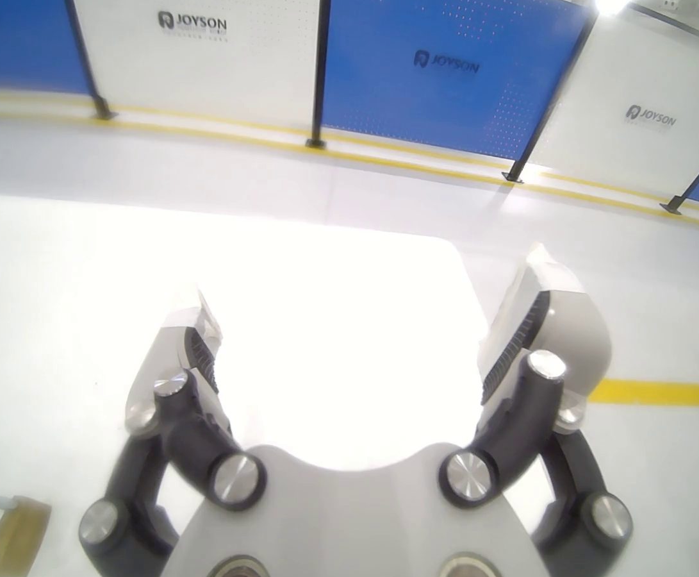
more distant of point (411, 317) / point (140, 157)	point (140, 157)
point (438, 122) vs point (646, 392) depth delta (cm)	80
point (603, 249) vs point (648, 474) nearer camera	point (648, 474)
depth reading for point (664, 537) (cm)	76
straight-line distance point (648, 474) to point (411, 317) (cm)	114
